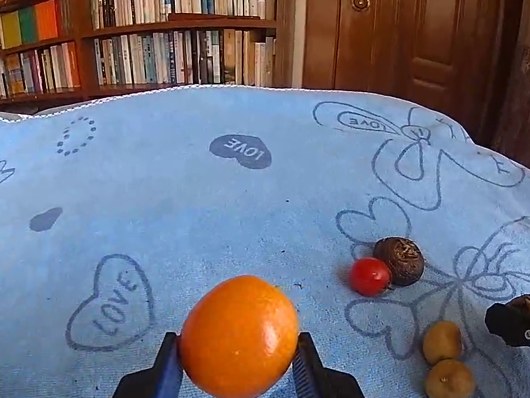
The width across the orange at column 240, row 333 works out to 0.040 meters.
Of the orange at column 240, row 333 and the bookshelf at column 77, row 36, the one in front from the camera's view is the orange.
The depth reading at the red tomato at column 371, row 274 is 0.226 meters.
